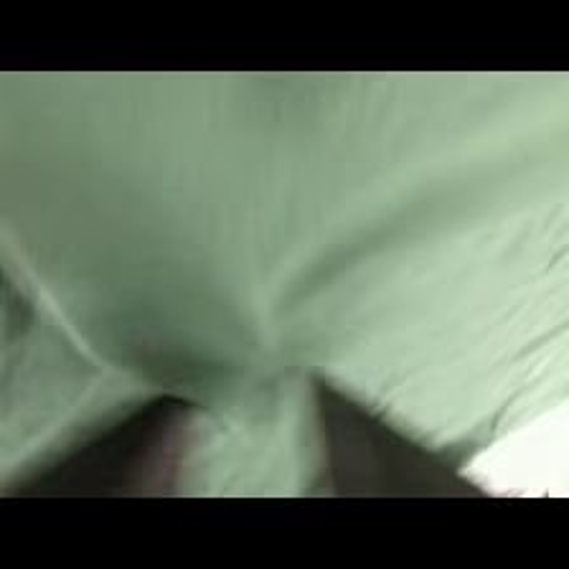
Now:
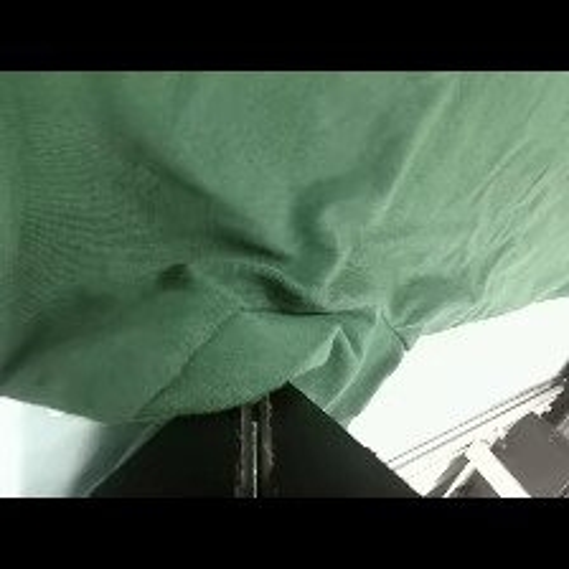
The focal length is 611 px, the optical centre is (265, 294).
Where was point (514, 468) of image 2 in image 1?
out of view
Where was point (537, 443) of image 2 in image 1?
out of view
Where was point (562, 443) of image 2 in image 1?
out of view
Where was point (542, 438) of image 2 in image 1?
out of view
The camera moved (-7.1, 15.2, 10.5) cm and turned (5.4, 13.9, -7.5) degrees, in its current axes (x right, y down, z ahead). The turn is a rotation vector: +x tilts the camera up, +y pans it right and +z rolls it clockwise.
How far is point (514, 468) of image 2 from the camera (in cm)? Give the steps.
Same point in image 1: out of view, so can't triangulate
Depth ~ 64.9 cm
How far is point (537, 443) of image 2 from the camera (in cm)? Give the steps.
Same point in image 1: out of view, so can't triangulate
Depth ~ 66.4 cm
